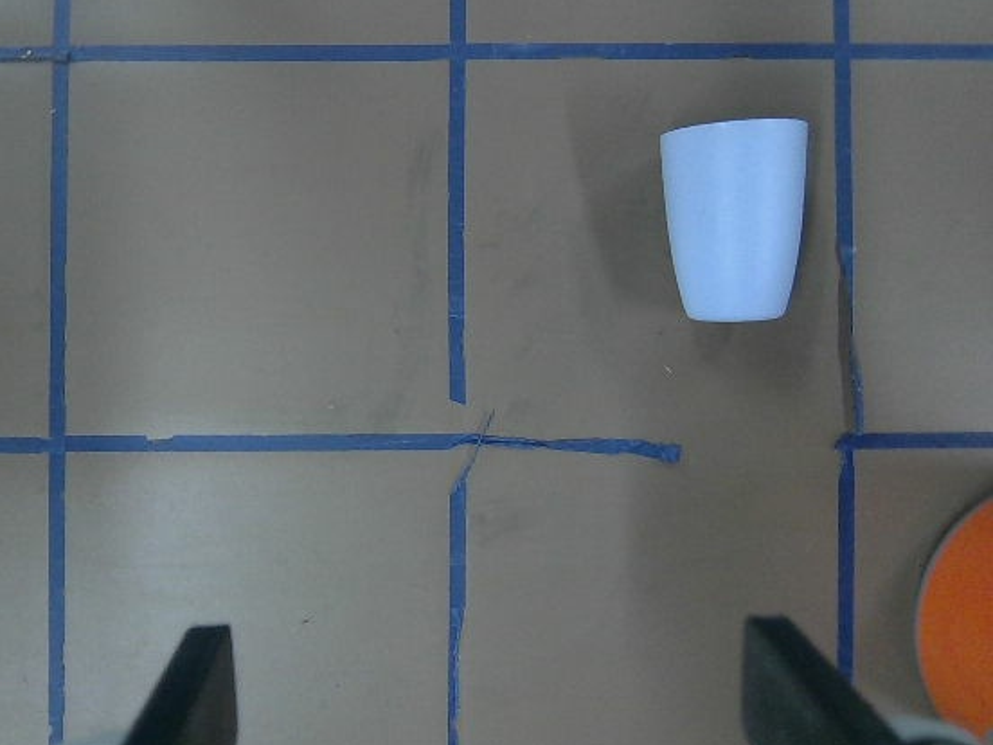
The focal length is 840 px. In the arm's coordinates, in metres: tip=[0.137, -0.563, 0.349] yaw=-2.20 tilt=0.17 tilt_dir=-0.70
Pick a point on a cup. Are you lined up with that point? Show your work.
Cup: at (733, 218)
Where the gripper would land: (441, 470)
Error right in the image ≈ 0.159 m
Error up in the image ≈ 0.138 m
Image right, in the arm's axes = (cos(yaw), sin(yaw)) = (cos(-2.20), sin(-2.20)) = (-0.589, -0.808)
Image up, in the arm's axes = (-sin(yaw), cos(yaw)) = (0.808, -0.589)
Move = error right · image right + error up · image up = 0.159 · (-0.589, -0.808) + 0.138 · (0.808, -0.589) = (0.018, -0.210) m
New position = tip + move = (0.137, -0.563) + (0.018, -0.210) = (0.155, -0.773) m
Length of the move = √(0.018² + (-0.210)²) = 0.211 m
Lined up (within 0.02 m)? 0.211 ≥ 0.02, so no
